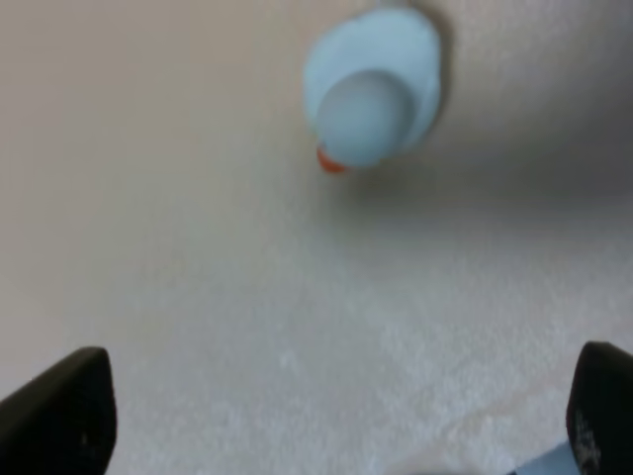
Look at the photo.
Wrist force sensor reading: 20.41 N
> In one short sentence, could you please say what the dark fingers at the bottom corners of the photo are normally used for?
They look like gripper fingers, which are normally used for grasping and holding objects.
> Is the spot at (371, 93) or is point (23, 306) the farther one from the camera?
point (23, 306)
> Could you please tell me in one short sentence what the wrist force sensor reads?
The wrist force sensor reads 20.41 N.
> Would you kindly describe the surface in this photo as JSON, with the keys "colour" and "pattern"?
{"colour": "greyish beige", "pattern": "mostly plain with faint mottling"}
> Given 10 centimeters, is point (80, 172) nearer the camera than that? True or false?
false
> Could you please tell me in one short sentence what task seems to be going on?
The gripper seems to be approaching a small object, perhaps to pick it up.
